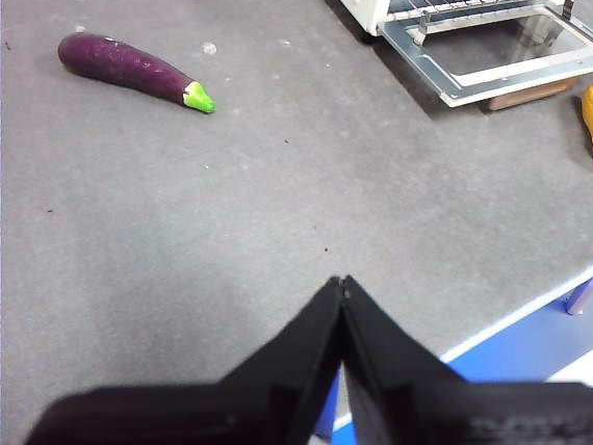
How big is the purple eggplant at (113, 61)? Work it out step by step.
Physical size ≈ 15.0 cm
Edge pixels: (59, 45), (203, 88)
Size in the image = √((203 − 59)² + (88 − 45)²) = 150 px
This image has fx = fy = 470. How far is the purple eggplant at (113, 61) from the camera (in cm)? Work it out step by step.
Depth = focal length × physical size ÷ size in the image = 470 × 15.0 ÷ 150 = 47.0 cm
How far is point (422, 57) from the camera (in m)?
0.540
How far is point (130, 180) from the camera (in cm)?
42.7
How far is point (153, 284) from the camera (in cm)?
36.9
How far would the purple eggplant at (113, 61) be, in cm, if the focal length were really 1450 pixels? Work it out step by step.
Depth = focal length × physical size ÷ size in the image = 1450 × 15.0 ÷ 150 = 145.0 cm
